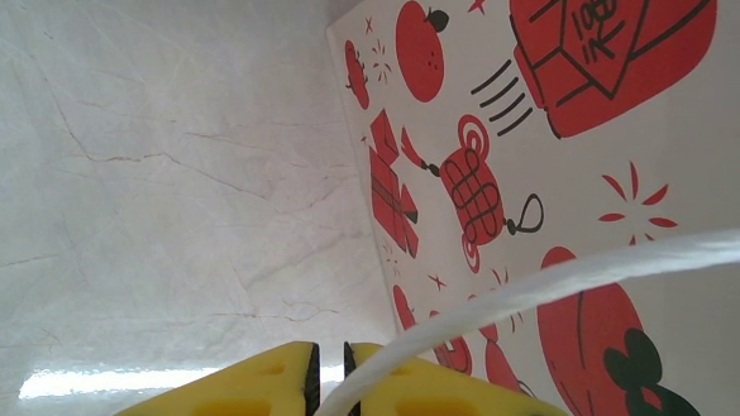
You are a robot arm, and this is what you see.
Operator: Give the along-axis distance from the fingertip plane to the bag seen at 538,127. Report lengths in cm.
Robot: 5.4
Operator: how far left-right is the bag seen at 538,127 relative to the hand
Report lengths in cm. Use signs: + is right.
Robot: 5.4
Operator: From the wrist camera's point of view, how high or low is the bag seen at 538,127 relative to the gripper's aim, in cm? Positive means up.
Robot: 2.8
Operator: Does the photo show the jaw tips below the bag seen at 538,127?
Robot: yes
